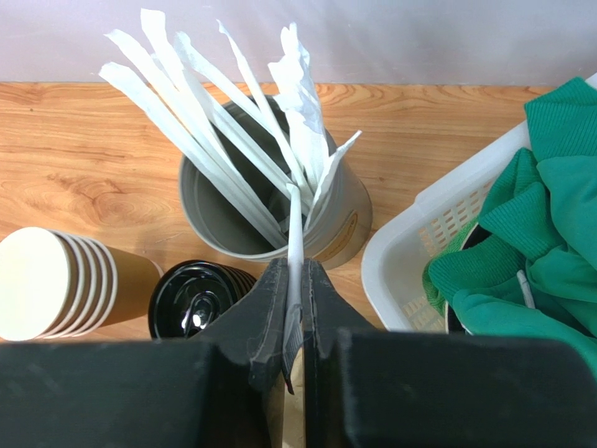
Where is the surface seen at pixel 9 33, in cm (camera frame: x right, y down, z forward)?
(-31.0, -20.4, 42.1)

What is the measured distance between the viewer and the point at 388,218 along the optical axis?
37.2 cm

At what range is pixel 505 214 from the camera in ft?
0.705

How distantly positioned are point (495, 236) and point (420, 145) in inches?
6.03

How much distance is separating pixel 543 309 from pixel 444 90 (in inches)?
9.22

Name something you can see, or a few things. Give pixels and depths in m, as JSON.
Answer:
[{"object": "black lids", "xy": [195, 299], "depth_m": 0.348}]

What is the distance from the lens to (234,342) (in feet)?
0.248

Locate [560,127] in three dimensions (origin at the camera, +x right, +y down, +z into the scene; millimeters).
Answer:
(148, -55, 226)

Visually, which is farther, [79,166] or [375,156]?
[79,166]

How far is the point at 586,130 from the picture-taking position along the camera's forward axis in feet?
0.707

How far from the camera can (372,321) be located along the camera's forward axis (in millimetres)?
362

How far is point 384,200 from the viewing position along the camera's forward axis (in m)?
0.376

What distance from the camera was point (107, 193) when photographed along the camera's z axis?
1.574 feet

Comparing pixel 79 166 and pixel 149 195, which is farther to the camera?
pixel 79 166

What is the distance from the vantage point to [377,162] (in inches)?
15.09

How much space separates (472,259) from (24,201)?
547mm

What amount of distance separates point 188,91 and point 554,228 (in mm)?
208

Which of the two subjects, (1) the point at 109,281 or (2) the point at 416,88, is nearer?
(1) the point at 109,281
